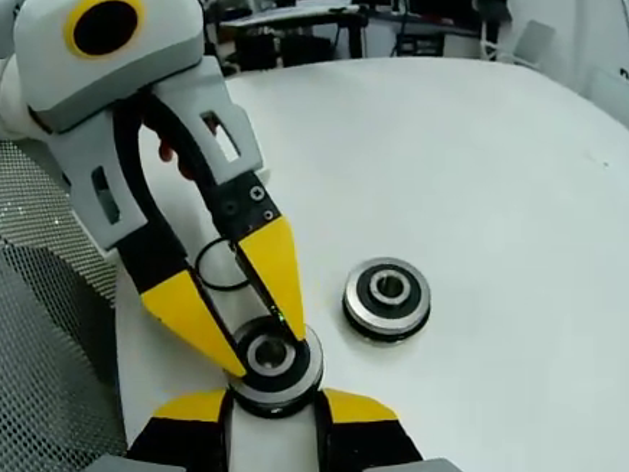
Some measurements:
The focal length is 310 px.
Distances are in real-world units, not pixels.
The estimated distance from point (94, 184) to point (183, 290) is two inches.
The estimated distance from point (257, 248) to point (482, 283) is five inches.
The estimated distance from point (426, 303) to point (524, 341) is three inches.
Measured from the camera, point (426, 303) is five inches away.
Point (450, 59) sits twenty-five inches from the camera.
The camera is separated from point (524, 341) by five inches.
